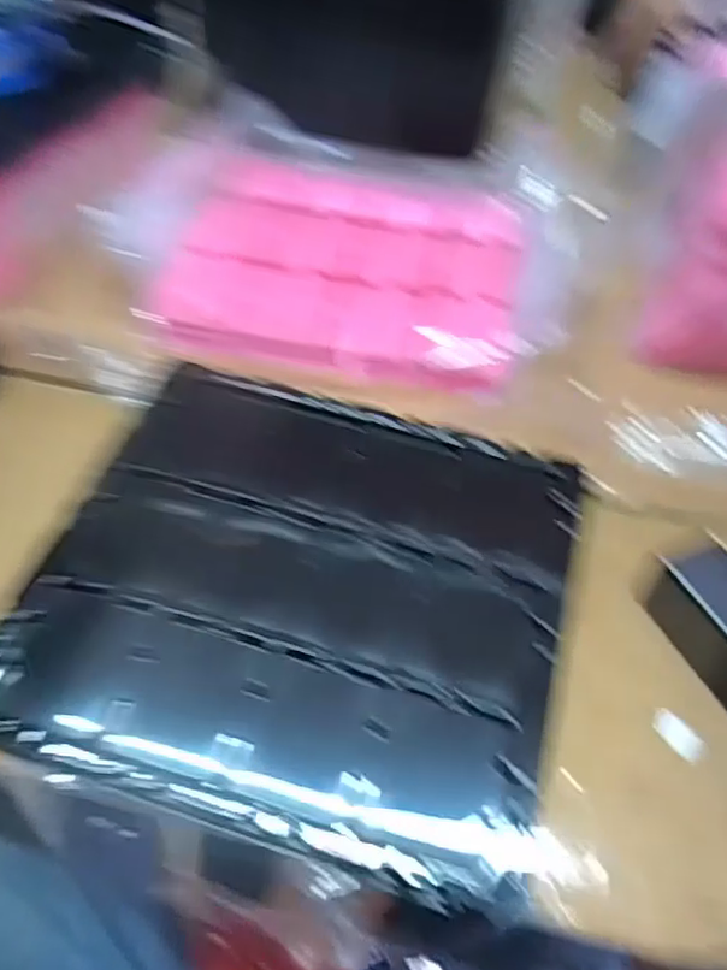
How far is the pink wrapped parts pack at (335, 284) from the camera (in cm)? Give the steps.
Edge pixels: (173, 249), (514, 303)
Physical size ≈ 33.6 cm
Size in the image = sqrt((514 - 173)^2 + (303 - 249)^2) = 345 px
Focal length ≈ 750 px
Depth = focal length * physical size / size in the image = 750 * 33.6 / 345 = 73.0 cm
